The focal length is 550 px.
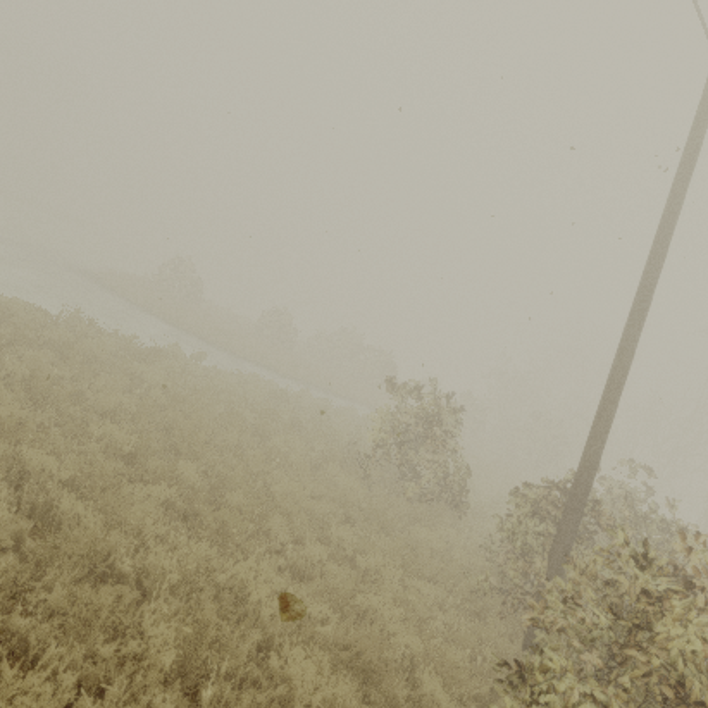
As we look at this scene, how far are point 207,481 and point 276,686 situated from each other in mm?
4077

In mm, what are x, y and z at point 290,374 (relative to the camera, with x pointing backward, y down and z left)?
(-26399, 1037, 3046)

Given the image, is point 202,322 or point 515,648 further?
point 202,322

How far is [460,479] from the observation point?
12.5 m

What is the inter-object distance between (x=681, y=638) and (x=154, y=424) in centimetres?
849

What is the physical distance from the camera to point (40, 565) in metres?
5.23

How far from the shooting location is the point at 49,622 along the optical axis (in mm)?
4282

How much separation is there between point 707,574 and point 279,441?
8.14 meters

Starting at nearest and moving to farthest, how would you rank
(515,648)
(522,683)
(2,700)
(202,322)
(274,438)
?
1. (2,700)
2. (522,683)
3. (515,648)
4. (274,438)
5. (202,322)

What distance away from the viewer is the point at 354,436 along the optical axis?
16.7m

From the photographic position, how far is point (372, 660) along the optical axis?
539 centimetres

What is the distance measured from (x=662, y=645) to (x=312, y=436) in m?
9.98

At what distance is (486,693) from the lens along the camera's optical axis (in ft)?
20.7

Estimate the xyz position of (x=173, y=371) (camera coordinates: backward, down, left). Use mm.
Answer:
(-13232, 437, 4330)

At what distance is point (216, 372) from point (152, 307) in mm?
11057

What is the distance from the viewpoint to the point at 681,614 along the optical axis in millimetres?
4294

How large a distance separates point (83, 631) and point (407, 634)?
3.75 metres

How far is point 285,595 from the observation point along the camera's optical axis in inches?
38.0

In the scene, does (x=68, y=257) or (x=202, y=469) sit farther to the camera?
(x=68, y=257)

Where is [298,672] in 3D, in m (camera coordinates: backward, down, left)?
(-4.56, 2.68, 0.46)

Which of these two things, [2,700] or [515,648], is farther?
[515,648]

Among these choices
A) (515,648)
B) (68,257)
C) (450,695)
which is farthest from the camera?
(68,257)

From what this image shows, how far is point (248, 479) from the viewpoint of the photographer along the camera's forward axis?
27.8 ft
